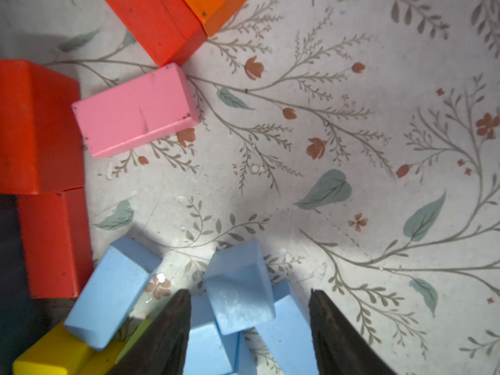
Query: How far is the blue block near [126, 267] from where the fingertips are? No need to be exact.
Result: 3 in.
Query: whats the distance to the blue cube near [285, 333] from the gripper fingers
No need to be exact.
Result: 2 in.
